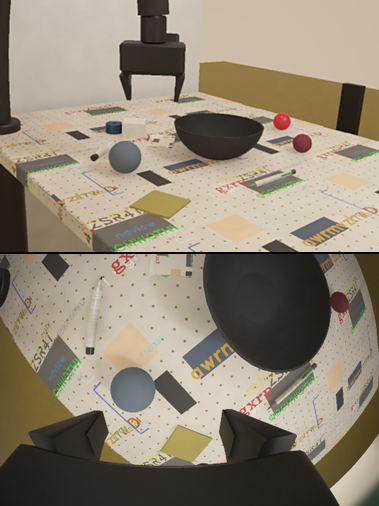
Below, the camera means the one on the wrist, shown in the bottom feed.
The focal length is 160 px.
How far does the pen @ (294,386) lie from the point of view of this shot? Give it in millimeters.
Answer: 216 mm.
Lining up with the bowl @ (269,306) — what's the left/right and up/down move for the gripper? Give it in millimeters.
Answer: Right by 140 mm, up by 89 mm.
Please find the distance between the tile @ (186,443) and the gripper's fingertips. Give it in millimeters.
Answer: 183 mm.
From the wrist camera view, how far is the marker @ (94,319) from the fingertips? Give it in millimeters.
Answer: 166 mm.
